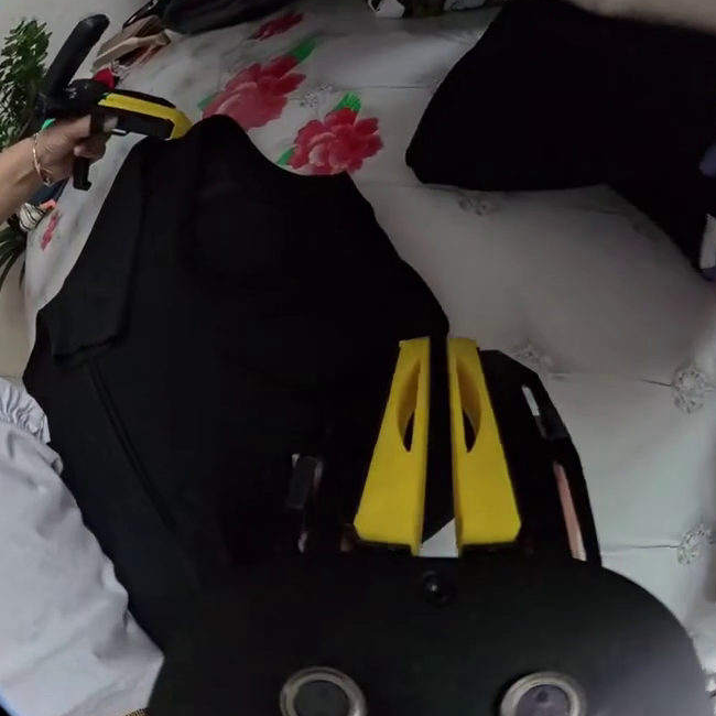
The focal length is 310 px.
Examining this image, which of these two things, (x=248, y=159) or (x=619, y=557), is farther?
(x=248, y=159)

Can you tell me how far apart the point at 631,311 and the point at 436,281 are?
125mm

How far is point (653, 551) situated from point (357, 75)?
1.479ft

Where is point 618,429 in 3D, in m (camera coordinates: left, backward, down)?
(-0.149, -0.135, 0.044)

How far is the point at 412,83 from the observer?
7.82 inches

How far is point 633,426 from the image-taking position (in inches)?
5.16

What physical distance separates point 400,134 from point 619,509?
0.30 m

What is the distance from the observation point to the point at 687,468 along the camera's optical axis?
11.3 centimetres

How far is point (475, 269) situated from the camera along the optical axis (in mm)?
171

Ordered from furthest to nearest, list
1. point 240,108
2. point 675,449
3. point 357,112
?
point 240,108
point 357,112
point 675,449

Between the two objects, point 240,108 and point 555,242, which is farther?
point 240,108

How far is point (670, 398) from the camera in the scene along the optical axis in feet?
0.40

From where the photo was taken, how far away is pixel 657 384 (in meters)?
0.13

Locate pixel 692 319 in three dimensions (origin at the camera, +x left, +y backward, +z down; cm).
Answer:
(-21.0, -11.9, -2.4)

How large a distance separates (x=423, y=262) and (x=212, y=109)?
33.4cm

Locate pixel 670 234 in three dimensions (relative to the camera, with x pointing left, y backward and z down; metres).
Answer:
(-0.200, -0.123, -0.084)

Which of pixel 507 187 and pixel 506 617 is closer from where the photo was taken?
pixel 506 617

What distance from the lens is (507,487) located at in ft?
0.20

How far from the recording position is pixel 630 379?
134 mm

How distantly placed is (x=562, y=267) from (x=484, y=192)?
0.07m

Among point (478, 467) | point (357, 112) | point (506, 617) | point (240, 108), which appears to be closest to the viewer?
point (506, 617)

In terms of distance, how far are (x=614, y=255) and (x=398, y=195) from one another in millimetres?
148

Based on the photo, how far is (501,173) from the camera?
5.53 inches
